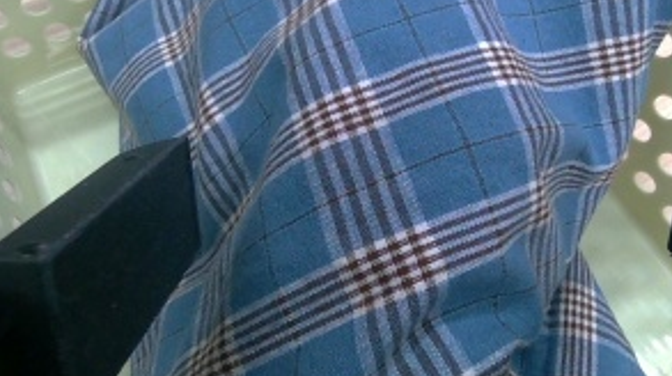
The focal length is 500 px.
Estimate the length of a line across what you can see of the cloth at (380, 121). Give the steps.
True span ≈ 15.4 cm
Edges: (122, 121), (634, 121)
Apparent span = 634 - 122 = 512 px
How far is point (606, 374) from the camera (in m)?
0.145
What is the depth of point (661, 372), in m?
0.172
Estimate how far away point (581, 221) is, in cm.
14.5
